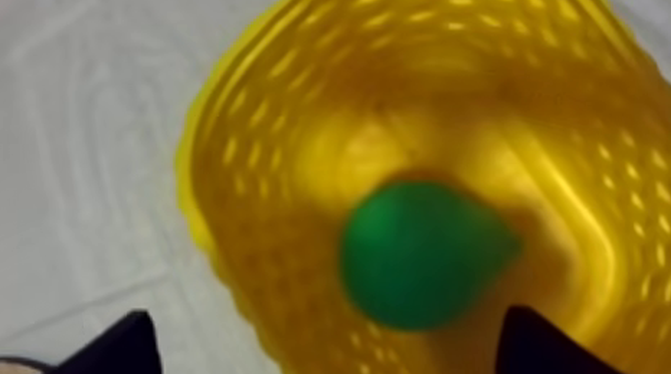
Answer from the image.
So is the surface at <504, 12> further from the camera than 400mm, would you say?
Nope.
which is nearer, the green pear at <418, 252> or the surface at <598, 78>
The surface at <598, 78>.
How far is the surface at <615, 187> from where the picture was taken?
244mm.
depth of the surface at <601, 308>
263mm.
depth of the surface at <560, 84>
245mm.
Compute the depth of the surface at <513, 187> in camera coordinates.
285mm.
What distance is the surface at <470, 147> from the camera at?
292mm.
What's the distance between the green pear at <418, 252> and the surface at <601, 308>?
102mm.
